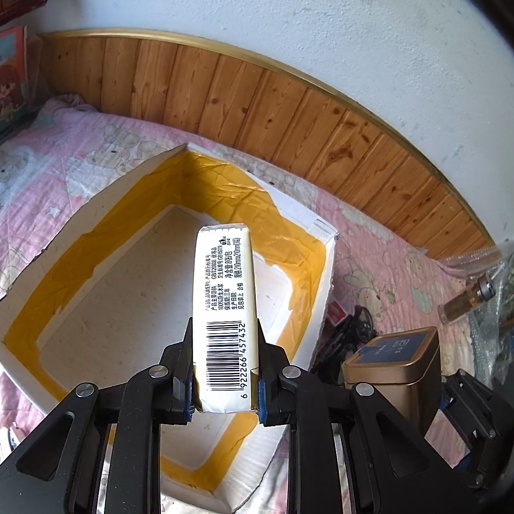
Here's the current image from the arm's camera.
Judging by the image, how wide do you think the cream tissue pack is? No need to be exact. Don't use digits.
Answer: one inch
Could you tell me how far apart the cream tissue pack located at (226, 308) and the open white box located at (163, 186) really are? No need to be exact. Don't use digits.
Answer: ten inches
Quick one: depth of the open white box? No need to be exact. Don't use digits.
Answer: twelve inches
